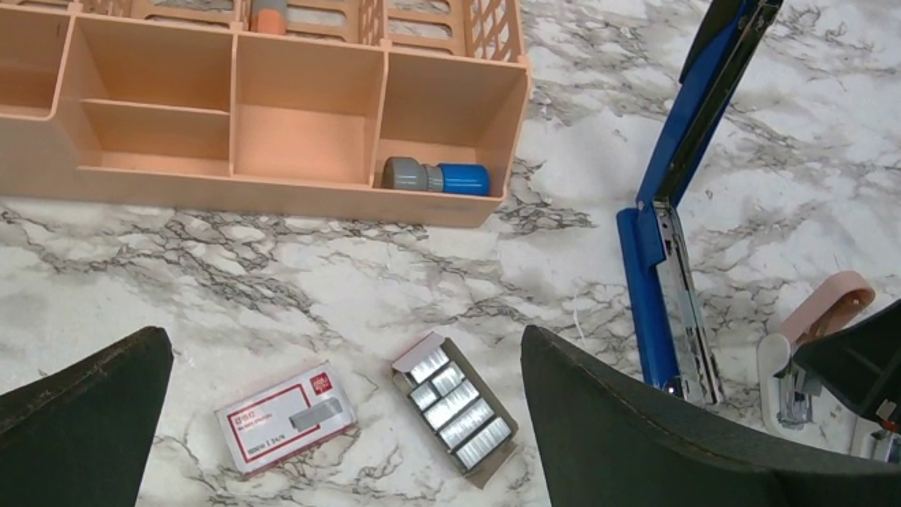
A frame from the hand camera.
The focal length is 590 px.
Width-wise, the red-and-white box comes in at 4 centimetres.
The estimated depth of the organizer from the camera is 28 centimetres.
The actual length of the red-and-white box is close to 7 centimetres.
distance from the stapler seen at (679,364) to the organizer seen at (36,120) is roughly 38 centimetres
